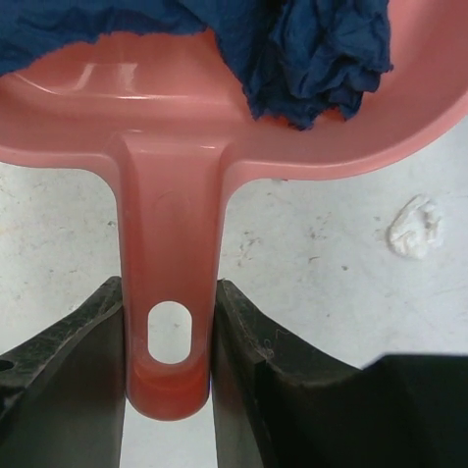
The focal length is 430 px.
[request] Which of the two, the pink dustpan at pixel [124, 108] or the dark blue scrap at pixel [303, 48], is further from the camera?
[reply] The pink dustpan.
